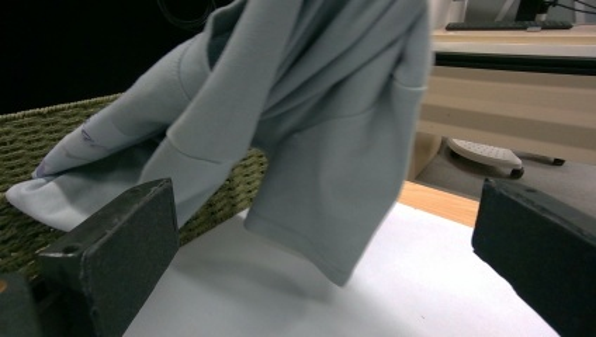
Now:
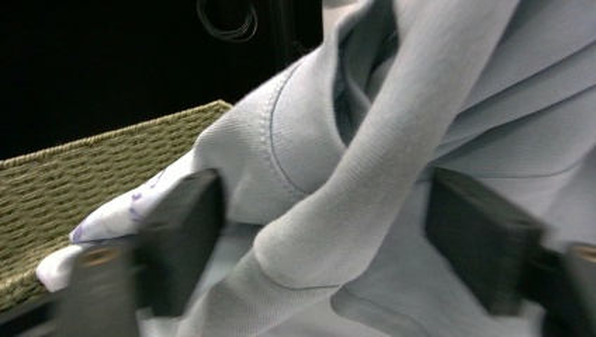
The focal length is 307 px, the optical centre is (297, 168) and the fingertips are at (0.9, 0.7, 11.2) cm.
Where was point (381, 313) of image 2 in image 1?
[280, 230]
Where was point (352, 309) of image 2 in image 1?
[258, 226]
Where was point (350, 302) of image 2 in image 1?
[258, 221]
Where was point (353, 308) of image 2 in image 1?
[259, 225]
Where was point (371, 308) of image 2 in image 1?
[273, 225]
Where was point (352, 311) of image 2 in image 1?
[258, 227]
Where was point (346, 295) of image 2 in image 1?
[255, 216]
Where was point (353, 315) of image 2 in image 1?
[259, 230]
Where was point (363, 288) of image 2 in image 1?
[266, 209]
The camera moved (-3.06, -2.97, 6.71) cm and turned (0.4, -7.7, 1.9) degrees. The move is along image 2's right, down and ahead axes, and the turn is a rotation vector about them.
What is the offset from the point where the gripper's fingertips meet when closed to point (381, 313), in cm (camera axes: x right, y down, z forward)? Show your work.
Match in image 1: (280, 230)
Lens distortion: small
Without the rotation = (280, 230) rotated by (-0.4, 7.7, -1.9) degrees = (323, 232)
Parallax in y = 232 − 313 = -81 px
Pixels from centre = 232 − 168 = 64 px
Depth = (focal length × move down − pixels from centre × move ahead) ÷ parallax = (307 × (-2.97) − 64 × 6.71) ÷ (-81) = (-911.79 − 429.44) ÷ (-81) = -1341.23 ÷ (-81) = 16.6 cm
Right of the camera = (x − centre x) × depth ÷ focal length = (381 − 297) × 16.6 ÷ 307 = 4.5 cm
Down from the camera = (y − centre y) × depth ÷ focal length = (313 − 168) × 16.6 ÷ 307 = 7.8 cm
Offset = (right, down, depth) − fingertips = (4.5, 7.8, 16.6) − (0.9, 0.7, 11.2) = (3.6, 7.1, 5.4) cm
Between the fingers? no
